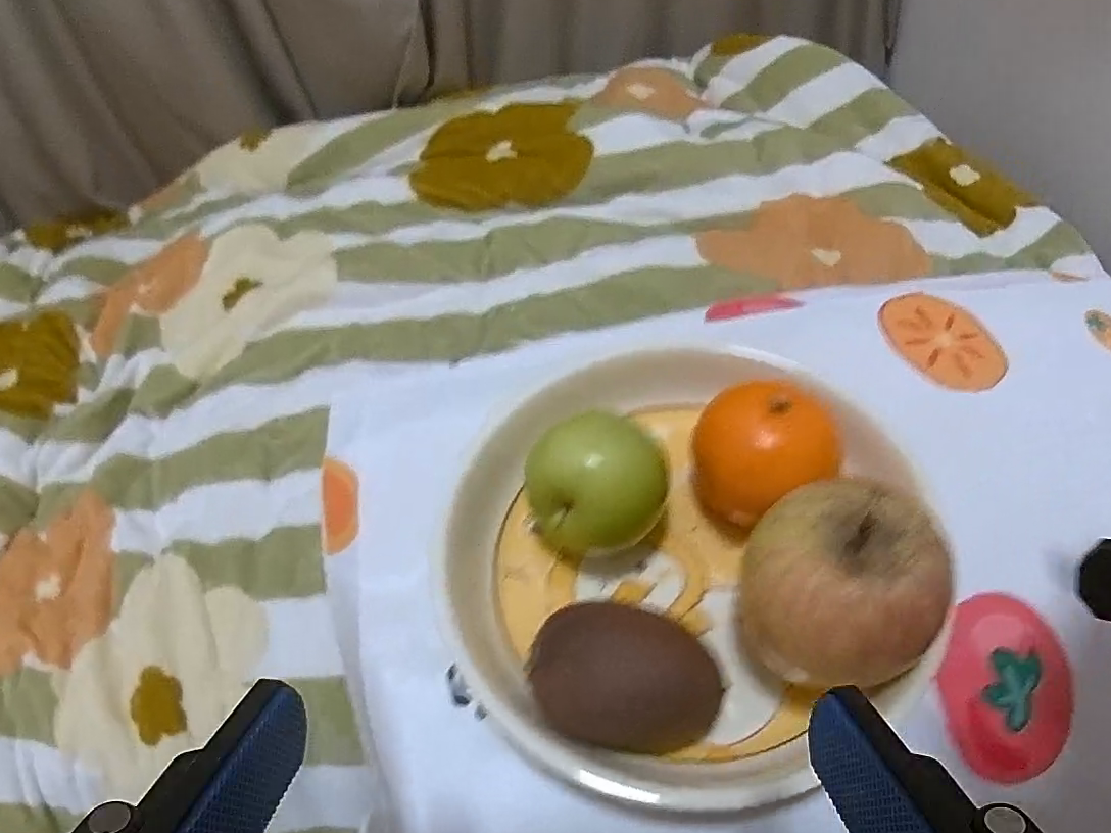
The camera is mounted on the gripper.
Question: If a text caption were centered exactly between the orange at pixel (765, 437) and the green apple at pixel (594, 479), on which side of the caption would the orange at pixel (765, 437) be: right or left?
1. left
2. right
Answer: 2

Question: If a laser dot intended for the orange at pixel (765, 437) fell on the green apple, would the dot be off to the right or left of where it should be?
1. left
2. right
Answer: 1

